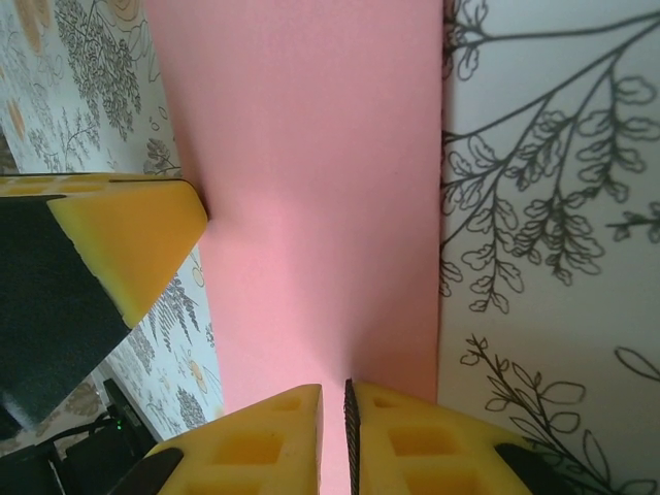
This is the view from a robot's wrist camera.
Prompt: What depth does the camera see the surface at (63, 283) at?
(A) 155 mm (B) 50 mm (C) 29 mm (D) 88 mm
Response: (D)

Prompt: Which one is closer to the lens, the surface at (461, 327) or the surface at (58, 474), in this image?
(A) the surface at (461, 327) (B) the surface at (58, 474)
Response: (A)

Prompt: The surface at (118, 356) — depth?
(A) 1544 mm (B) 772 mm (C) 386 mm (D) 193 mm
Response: (C)

